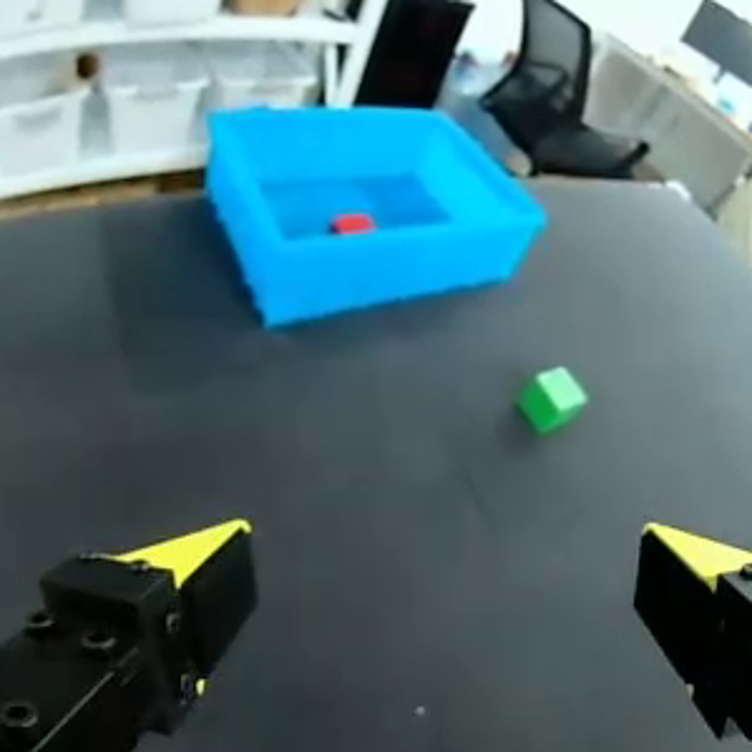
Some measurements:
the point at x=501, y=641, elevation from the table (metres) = 0.000
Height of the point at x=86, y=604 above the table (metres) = 0.174
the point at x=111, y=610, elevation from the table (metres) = 0.176
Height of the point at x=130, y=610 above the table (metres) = 0.178
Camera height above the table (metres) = 0.261
